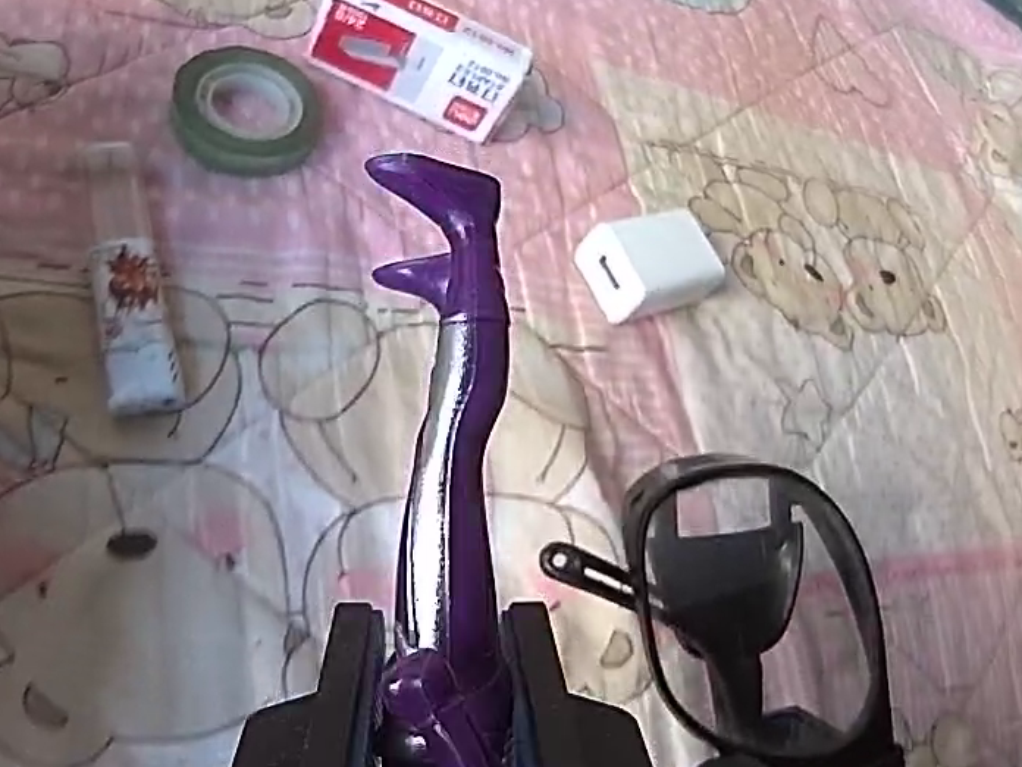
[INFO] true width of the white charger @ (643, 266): 0.032 m
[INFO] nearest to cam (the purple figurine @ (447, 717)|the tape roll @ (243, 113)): the purple figurine
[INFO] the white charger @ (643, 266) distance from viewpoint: 0.285 m
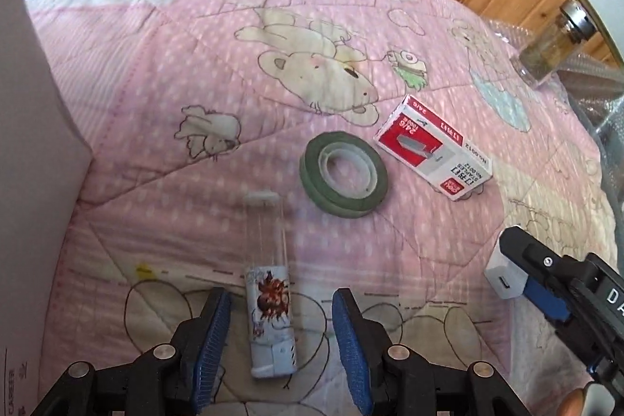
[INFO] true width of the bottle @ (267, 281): 0.018 m
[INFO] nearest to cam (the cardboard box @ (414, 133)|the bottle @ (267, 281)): the bottle
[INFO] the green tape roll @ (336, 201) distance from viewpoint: 0.142 m
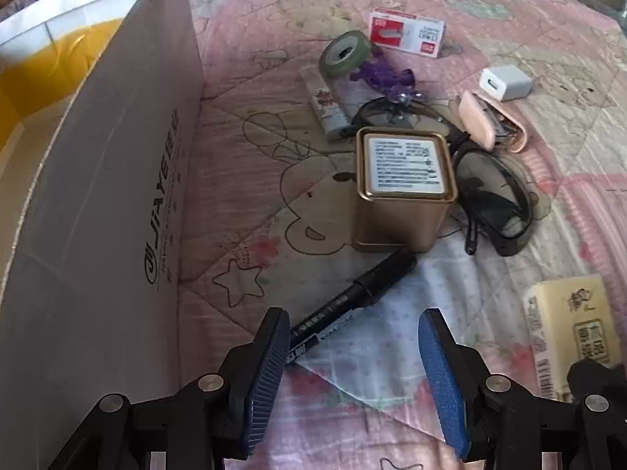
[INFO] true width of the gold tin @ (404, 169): 0.047 m
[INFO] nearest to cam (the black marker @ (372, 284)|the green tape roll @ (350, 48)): the black marker
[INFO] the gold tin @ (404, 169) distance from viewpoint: 0.161 m
